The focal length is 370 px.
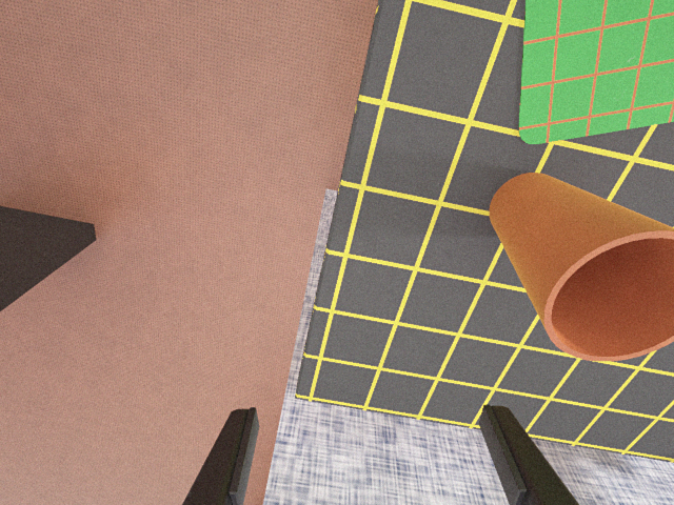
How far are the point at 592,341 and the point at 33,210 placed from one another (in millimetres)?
1436

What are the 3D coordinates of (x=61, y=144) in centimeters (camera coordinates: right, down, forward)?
(-77.1, -30.2, 102.5)

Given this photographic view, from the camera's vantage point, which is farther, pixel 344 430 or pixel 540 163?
pixel 344 430

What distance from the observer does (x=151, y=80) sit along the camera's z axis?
0.934 meters

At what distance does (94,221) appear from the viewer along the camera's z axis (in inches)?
44.84

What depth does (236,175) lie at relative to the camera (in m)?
1.047

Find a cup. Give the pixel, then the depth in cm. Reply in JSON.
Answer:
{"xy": [607, 287], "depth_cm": 19.6}

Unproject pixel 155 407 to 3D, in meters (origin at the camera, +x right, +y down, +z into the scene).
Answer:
(-0.777, 0.665, 1.567)

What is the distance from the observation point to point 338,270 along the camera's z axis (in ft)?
0.915

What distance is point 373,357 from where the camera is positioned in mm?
321

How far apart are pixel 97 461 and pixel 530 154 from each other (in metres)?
2.289

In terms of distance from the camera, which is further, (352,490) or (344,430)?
(344,430)

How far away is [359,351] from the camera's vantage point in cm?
31.9

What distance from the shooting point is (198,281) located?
1.234 metres

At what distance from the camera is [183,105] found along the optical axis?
96.1cm

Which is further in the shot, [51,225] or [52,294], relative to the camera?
[52,294]

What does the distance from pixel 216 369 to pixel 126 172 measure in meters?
0.803

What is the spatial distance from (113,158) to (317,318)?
101.3 cm
